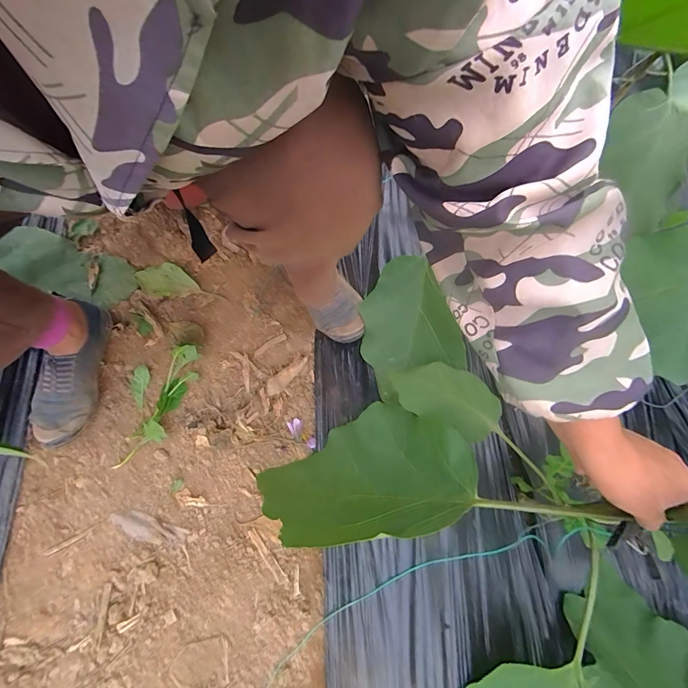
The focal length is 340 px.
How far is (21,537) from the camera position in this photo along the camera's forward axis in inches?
20.03

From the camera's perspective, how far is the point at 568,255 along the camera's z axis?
0.233m

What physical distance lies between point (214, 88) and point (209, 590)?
1.986ft

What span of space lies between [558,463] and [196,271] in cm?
70.8

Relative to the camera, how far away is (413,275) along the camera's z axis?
1.878 ft

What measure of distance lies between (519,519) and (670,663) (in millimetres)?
257

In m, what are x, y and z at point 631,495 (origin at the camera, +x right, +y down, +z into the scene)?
(0.235, 0.124, 0.286)

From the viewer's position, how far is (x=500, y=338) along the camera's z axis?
10.76 inches

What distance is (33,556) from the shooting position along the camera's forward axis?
50.8 cm

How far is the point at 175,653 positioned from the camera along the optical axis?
19.09 inches

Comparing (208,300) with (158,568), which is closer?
(158,568)

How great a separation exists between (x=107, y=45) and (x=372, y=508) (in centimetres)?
42.3

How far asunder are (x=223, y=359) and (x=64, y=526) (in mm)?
333

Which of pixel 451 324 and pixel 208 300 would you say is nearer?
pixel 451 324

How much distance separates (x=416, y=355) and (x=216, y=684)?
0.537 m

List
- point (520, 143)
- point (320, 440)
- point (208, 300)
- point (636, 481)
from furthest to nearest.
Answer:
point (208, 300), point (320, 440), point (636, 481), point (520, 143)

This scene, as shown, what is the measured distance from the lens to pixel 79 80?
12.9 cm

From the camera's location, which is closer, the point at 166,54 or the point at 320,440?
the point at 166,54

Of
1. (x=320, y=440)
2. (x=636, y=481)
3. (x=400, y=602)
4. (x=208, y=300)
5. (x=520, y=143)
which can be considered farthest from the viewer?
(x=208, y=300)

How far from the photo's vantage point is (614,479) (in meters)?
0.285

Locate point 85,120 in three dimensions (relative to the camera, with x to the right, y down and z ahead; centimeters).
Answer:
(-11.2, -9.7, 14.4)

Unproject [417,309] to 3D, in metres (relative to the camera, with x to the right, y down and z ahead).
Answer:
(0.121, -0.058, 0.561)

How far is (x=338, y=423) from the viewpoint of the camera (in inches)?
21.78
